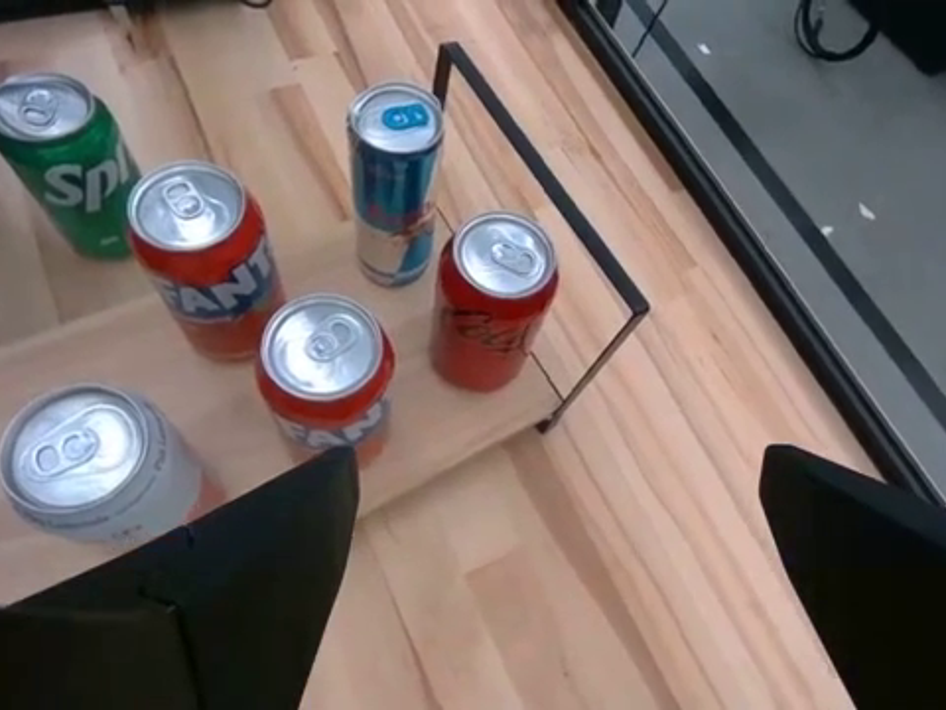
Along its own axes, the gripper should go toward the dark green can located at (60,141) by 27 cm to the left and 4 cm up.
For the TCP to aim directly at the silver-topped can located at (103,480), the required in-plane correction is 18 cm to the left and 8 cm down.
To be in line with the blue can located at (397,109), the fingertips should slide 7 cm to the left.
In this image, the dark red can located at (497,263) sits on the gripper's left.
To be level with the dark red can located at (497,263), the gripper must still advance 23 cm.
On the wrist cam picture, the blue can located at (397,109) is away from where the fingers aim, vertically, by 6 cm up.
The approach-axis offset between the TCP and the dark green can located at (60,141) is 29 cm.
